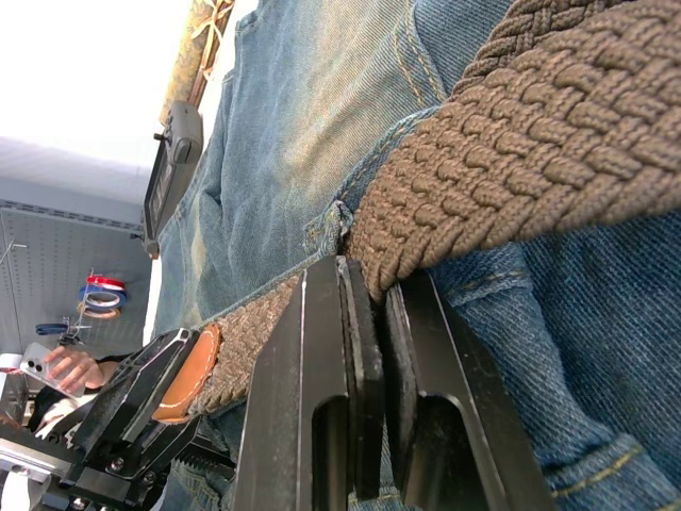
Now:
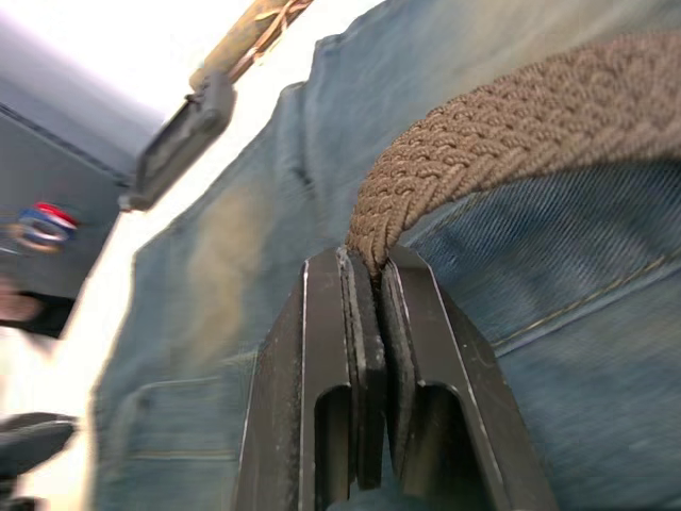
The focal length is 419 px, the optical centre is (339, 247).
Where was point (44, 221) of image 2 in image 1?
[99, 292]
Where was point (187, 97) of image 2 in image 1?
[157, 136]
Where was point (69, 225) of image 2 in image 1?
[118, 287]
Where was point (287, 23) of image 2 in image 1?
[221, 31]
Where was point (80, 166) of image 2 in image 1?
[106, 232]
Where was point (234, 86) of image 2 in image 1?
[199, 109]
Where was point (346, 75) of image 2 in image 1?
[266, 59]
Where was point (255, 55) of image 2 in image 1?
[205, 73]
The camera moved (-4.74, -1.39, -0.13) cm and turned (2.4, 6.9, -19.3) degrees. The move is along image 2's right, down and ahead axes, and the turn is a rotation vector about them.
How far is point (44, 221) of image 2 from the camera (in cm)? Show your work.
Same point in image 1: (99, 292)
Lens distortion: small
Without the rotation = (99, 292) rotated by (-2.4, -6.9, 19.3) degrees = (22, 216)
Disparity in x = 22 − 44 = -22 px
Pixels from centre = 22 − 339 = -317 px
Depth = (focal length × move right − pixels from centre × move ahead) ÷ disparity = (419 × (-4.74) − (-317) × (-0.13)) ÷ (-22) = (-1986.06 − 41.21) ÷ (-22) = -2027.27 ÷ (-22) = 92.1 cm
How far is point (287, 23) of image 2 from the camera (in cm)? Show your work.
Same point in image 1: (221, 31)
Lens distortion: small
Without the rotation = (221, 31) rotated by (-2.4, -6.9, 19.3) degrees = (246, 11)
Disparity in x = 246 − 287 = -41 px
Pixels from centre = 246 − 339 = -93 px
Depth = (focal length × move right − pixels from centre × move ahead) ÷ disparity = (419 × (-4.74) − (-93) × (-0.13)) ÷ (-41) = (-1986.06 − 12.09) ÷ (-41) = -1998.15 ÷ (-41) = 48.7 cm
